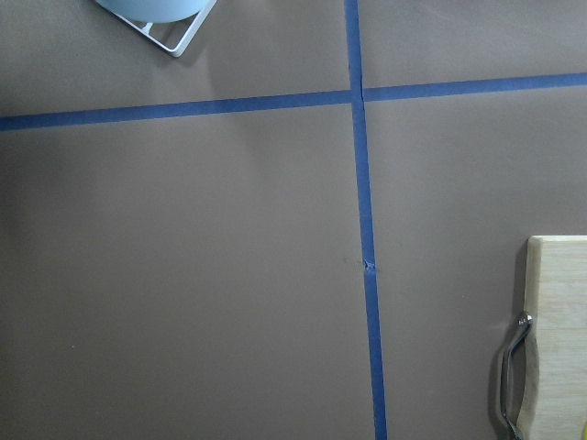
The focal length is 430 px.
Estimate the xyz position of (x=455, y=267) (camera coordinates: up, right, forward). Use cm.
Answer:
(-3.6, 13.1, 34.5)

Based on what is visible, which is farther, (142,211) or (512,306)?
(512,306)

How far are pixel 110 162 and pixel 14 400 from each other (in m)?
0.205

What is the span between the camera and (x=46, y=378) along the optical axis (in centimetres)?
33.6

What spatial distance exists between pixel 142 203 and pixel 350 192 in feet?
0.528

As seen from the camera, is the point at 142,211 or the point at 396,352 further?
the point at 396,352

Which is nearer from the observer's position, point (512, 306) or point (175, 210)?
point (175, 210)

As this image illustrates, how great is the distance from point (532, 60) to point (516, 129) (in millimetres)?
54

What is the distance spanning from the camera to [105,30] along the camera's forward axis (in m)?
0.313

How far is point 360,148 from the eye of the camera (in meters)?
0.332

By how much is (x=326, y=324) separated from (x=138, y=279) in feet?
0.500

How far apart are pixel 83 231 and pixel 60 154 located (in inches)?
2.37

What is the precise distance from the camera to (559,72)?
1.098 feet

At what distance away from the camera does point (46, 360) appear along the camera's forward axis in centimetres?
33.4

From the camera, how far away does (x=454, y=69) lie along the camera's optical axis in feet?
1.083

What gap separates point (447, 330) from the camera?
350 mm

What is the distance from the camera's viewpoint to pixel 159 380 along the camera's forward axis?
34.1 centimetres

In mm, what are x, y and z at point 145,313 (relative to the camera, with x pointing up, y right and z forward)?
(-72, -117, 335)

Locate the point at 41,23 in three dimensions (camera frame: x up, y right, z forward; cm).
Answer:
(14.6, -18.4, 31.0)

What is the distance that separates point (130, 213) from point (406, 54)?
0.244 metres

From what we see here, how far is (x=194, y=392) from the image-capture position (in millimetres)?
343
